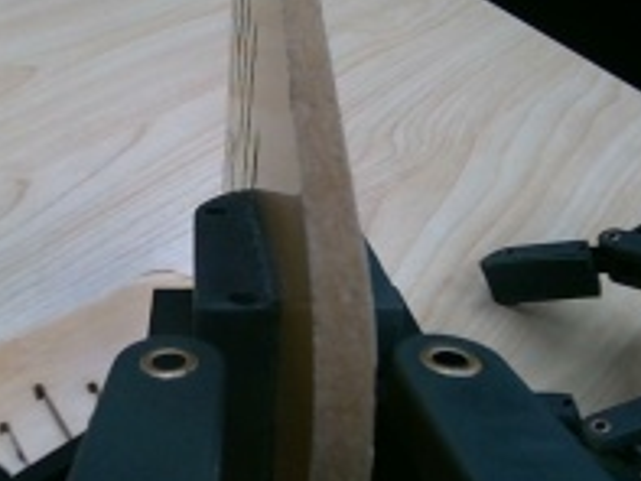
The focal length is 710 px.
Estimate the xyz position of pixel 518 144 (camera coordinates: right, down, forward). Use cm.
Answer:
(10.0, -5.0, 38.5)

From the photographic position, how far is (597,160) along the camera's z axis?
1.290ft

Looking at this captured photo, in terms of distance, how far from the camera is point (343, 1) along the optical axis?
0.435 meters

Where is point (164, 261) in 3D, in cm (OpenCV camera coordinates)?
(-6.1, 0.8, 26.9)

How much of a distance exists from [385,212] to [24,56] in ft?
0.612

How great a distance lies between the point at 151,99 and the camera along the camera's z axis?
1.073 feet

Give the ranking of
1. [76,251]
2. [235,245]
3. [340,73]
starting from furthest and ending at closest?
[340,73] > [76,251] > [235,245]

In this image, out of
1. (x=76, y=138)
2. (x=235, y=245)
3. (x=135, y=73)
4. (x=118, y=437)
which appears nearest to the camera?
(x=118, y=437)

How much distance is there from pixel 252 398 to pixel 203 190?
0.738ft

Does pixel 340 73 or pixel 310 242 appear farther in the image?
pixel 340 73

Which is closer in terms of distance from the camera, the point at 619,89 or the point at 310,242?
the point at 310,242

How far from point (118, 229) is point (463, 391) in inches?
8.70

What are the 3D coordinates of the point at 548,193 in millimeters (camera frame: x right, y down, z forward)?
(107, -23, 365)

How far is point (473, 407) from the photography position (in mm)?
70

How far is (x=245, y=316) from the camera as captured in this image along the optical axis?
81 mm

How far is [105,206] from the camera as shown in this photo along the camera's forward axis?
0.278 meters

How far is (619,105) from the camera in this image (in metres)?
0.437

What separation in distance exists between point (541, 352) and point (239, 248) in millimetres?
226

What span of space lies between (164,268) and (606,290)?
19.2 cm

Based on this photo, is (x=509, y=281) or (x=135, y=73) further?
(x=135, y=73)

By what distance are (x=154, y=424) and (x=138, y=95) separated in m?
0.285

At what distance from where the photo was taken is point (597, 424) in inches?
9.07

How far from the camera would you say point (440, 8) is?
0.460m
